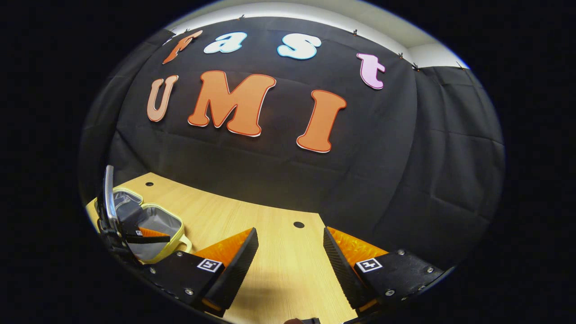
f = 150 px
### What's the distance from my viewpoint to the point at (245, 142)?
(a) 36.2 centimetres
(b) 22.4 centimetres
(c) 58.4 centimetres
(c)

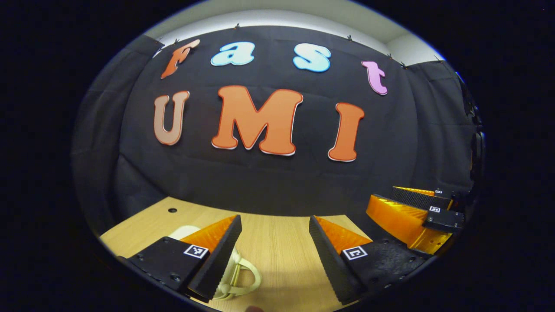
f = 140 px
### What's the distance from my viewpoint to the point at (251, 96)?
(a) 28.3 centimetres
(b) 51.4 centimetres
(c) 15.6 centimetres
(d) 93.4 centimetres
(b)

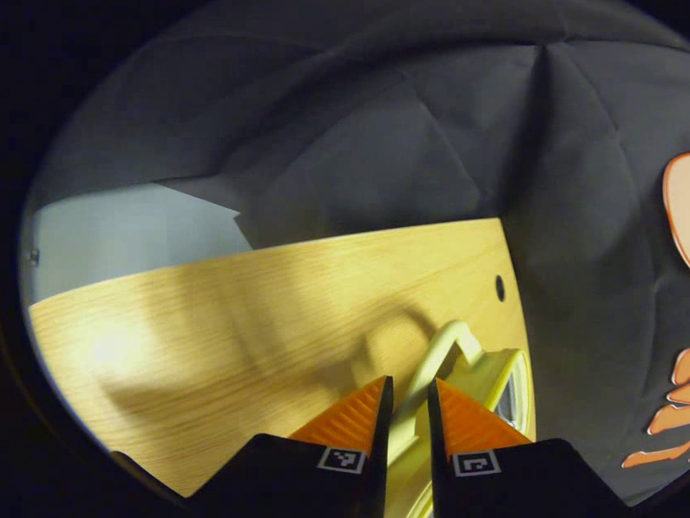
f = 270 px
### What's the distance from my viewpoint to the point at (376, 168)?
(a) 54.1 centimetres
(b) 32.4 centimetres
(a)

